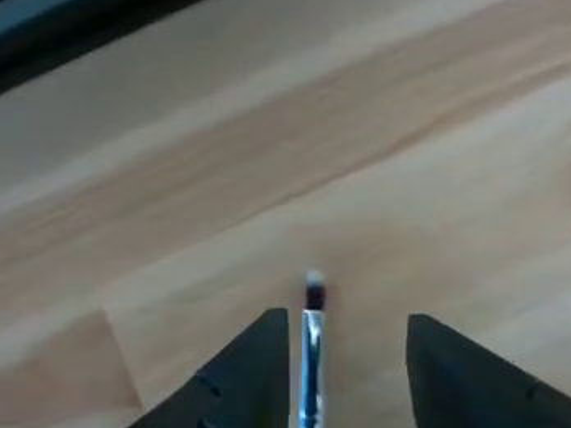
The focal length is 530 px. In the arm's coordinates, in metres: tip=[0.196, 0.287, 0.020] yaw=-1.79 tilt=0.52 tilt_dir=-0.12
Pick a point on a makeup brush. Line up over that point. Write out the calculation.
Makeup brush: pixel (310, 384)
Where the gripper would land: (355, 335)
Error right in the picture ~ -0.010 m
Error up in the picture ~ -0.010 m
Picture right, in the arm's axes = (cos(yaw), sin(yaw)) = (cos(-1.79), sin(-1.79)) = (-0.217, -0.976)
Picture up, in the arm's axes = (-sin(yaw), cos(yaw)) = (0.976, -0.217)
Move = error right * picture right + error up * picture up = -0.010 * (-0.217, -0.976) + (-0.010) * (0.976, -0.217) = (-0.008, 0.012) m
Goal = tip + move = (0.196, 0.287) + (-0.008, 0.012) = (0.188, 0.299) m
Distance to move = sqrt((-0.008)**2 + 0.012**2) = 0.014 m
Lined up already (within 0.02 m)? 0.014 < 0.02, so yes
